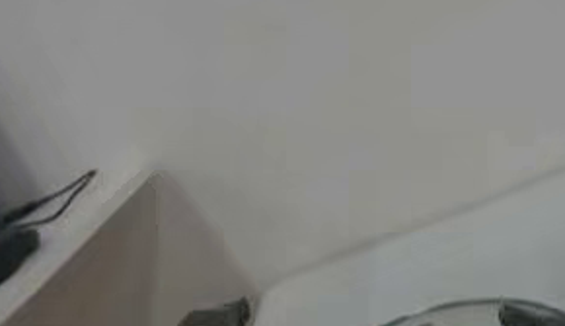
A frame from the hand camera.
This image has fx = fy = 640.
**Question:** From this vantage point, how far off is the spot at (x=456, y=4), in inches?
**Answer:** 26.4

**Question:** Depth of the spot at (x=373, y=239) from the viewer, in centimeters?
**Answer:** 77.2

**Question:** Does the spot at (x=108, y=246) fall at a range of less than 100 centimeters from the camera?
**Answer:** yes

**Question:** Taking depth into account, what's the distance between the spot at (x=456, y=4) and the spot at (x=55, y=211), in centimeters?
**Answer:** 48.6

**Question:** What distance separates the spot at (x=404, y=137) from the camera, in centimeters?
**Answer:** 72.7

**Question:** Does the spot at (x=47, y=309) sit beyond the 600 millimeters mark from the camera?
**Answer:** yes

